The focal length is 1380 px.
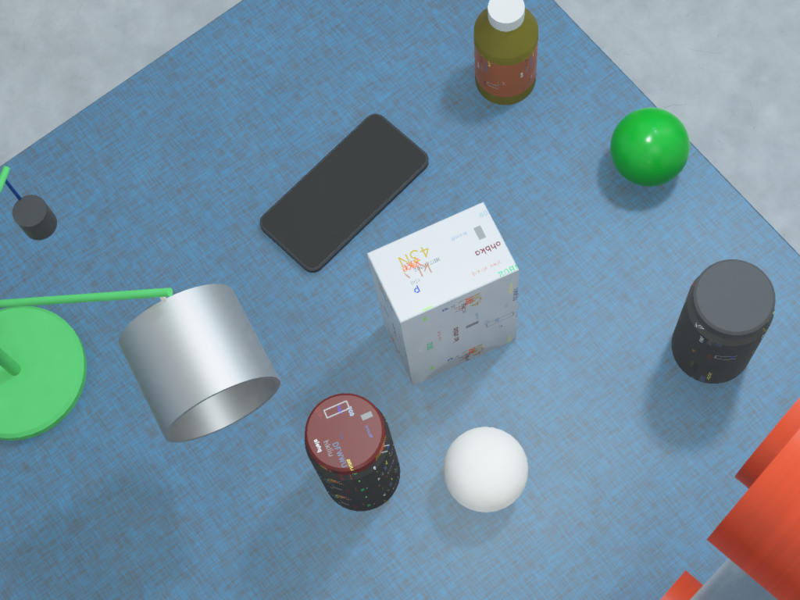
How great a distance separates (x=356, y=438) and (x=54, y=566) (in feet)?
0.98

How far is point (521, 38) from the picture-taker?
1146mm

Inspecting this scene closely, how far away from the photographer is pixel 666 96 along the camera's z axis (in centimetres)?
204.1

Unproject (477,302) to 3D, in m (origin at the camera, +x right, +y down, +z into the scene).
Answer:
(0.058, 0.002, 1.031)

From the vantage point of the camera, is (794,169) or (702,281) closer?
(702,281)

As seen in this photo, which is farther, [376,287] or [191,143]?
[191,143]

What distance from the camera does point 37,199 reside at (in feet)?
3.46

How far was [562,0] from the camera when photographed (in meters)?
2.11

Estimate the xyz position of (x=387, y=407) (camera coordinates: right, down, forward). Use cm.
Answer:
(-1.1, 8.9, 114.3)

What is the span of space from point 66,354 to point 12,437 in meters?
0.08

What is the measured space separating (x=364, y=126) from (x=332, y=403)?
31.8cm

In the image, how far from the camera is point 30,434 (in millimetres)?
1144

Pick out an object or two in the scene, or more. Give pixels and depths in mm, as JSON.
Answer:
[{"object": "ball", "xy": [485, 469], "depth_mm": 1052}, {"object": "box", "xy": [447, 292], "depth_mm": 1002}]

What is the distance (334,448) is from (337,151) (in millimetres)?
327

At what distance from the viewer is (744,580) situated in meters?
0.64

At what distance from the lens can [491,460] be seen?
1.05 metres

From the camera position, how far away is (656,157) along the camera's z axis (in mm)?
1140

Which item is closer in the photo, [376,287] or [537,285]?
[376,287]
